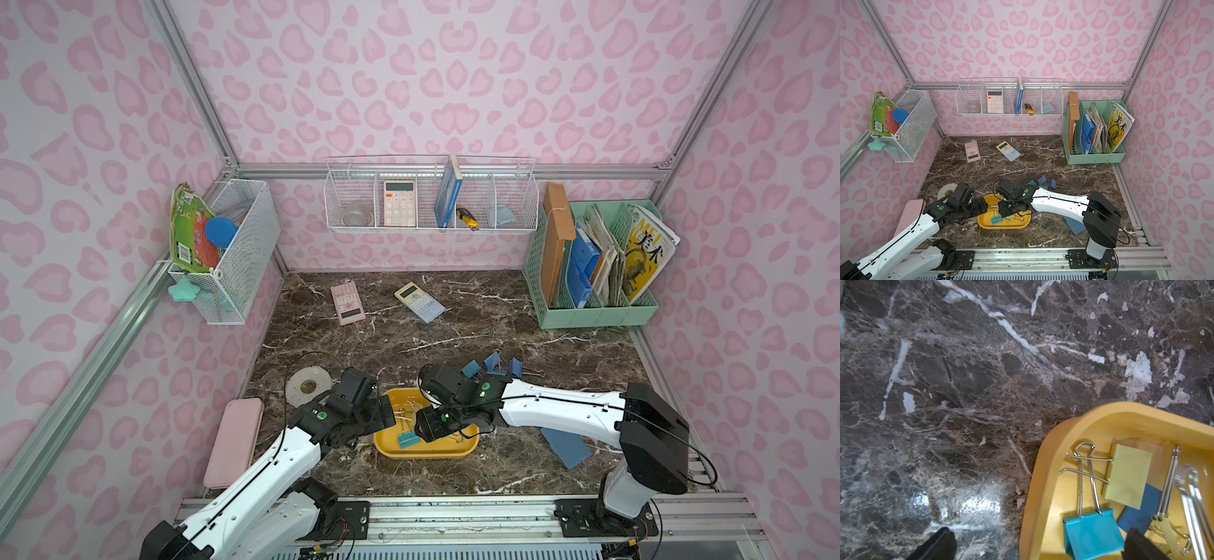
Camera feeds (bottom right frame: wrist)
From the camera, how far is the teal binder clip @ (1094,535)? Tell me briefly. 0.165 m or so.
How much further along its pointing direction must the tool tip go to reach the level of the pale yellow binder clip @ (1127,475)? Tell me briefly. The pale yellow binder clip @ (1127,475): 0.074 m.
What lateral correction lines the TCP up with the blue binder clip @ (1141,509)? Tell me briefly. Approximately 0.100 m to the right.
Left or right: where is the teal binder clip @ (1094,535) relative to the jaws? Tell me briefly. Confirmed: right.
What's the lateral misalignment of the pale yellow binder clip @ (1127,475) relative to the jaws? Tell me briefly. Just about 0.082 m to the right.
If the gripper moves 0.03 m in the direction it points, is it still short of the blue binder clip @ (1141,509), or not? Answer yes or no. yes
